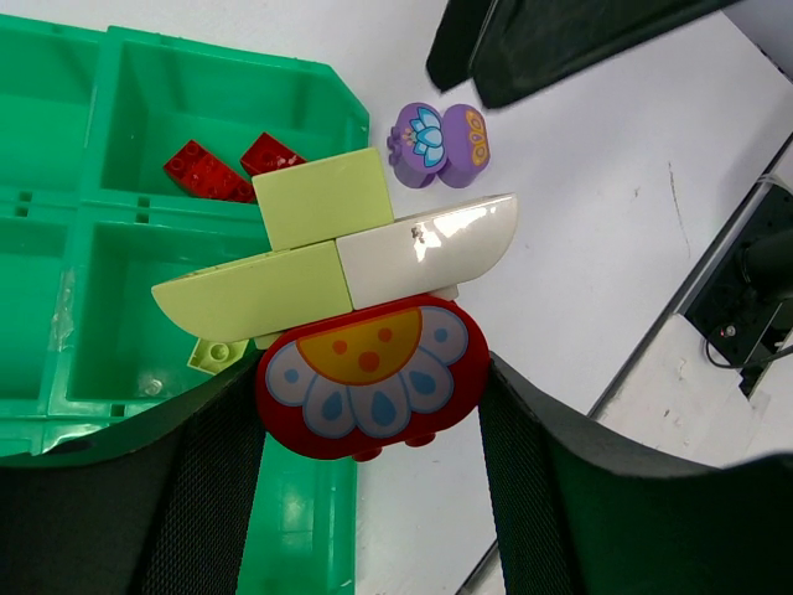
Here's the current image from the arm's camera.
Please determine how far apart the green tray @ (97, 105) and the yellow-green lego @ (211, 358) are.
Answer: 17.2 centimeters
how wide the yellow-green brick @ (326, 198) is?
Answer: 1.9 centimeters
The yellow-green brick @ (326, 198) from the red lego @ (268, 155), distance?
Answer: 27.7 centimeters
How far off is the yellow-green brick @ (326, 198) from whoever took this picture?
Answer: 11.9 centimeters
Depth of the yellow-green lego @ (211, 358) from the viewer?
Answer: 33.1 centimeters
